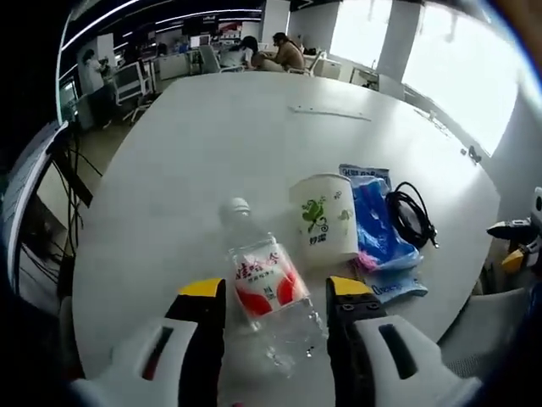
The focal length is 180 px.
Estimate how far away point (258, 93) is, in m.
0.501
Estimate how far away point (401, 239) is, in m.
0.176
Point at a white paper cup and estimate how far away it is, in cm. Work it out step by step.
Location: (323, 199)
Edges: (297, 224), (354, 214)
Span in pixels = √((354 - 297)² + (224 - 214)²) = 58 px
Actual span ≈ 5.6 cm
Distance from the camera = focal length · actual span / span in pixels = 180 · 5.6 / 58 = 17.4 cm
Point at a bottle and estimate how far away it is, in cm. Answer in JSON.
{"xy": [272, 292], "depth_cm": 11.1}
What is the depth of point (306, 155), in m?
0.302
